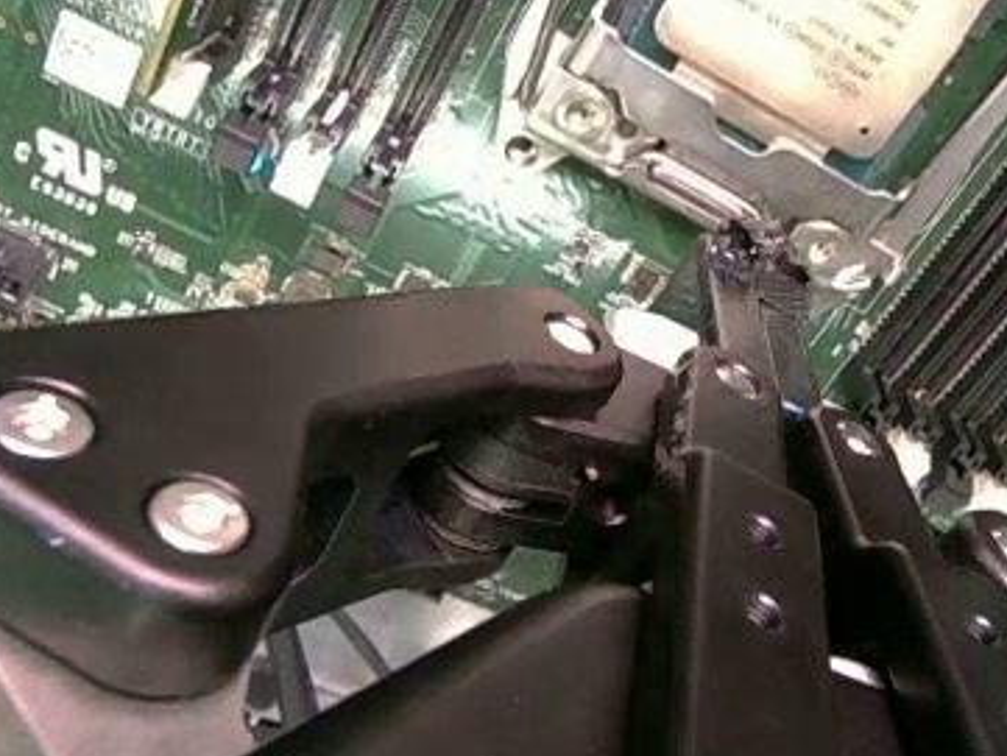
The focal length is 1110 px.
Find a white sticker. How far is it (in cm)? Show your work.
Position in the image: (90, 57)
Endpoints: (79, 92), (107, 27)
Size in pixels = sqrt((107 - 79)^2 + (92 - 27)^2) = 71 px
Actual size: about 1.2 cm
Depth = focal length * actual size / size in pixels = 1110 * 1.2 / 71 = 18.8 cm
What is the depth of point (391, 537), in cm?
10.6
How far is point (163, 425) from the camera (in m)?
0.07
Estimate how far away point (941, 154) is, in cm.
18.5
